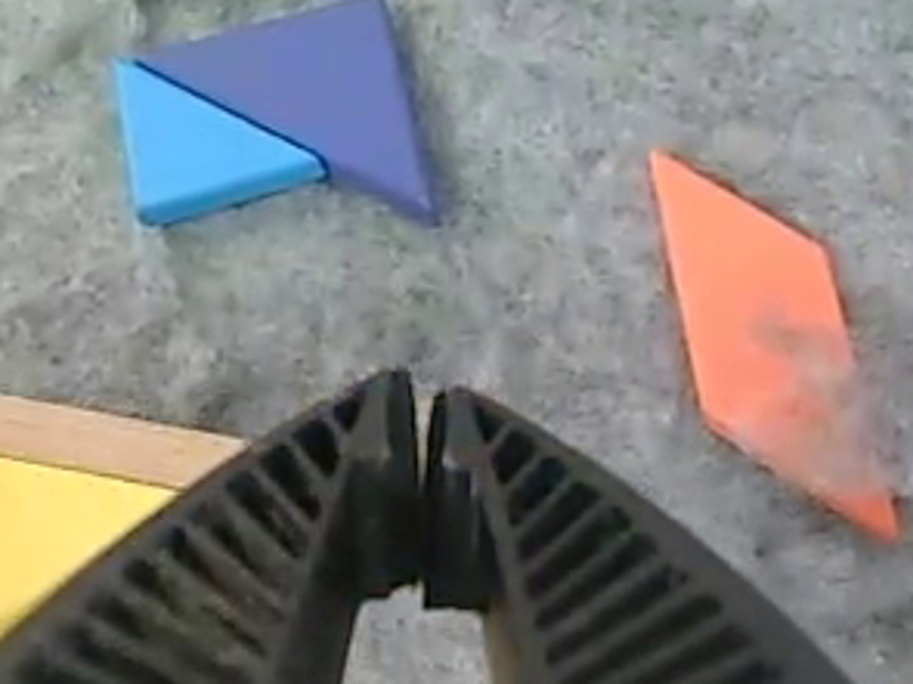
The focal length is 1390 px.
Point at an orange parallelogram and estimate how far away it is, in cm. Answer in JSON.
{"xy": [759, 329], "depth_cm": 22.9}
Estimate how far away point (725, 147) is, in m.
0.253
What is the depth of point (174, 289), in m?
0.251
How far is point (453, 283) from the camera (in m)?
0.246
